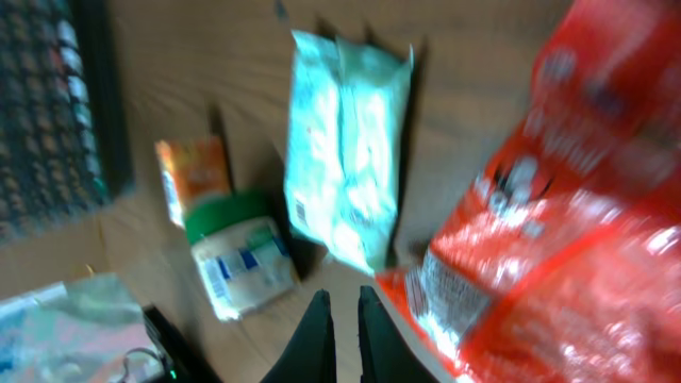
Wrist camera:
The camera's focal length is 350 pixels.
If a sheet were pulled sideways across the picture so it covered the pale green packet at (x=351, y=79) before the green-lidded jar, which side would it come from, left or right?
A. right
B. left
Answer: A
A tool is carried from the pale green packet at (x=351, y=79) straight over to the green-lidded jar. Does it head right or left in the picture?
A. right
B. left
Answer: B
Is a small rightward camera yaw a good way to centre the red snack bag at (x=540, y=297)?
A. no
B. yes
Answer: B
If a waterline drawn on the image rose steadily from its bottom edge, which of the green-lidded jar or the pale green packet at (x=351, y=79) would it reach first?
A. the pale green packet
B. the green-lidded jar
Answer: B
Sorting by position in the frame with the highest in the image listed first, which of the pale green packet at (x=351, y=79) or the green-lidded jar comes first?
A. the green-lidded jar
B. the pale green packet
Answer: B
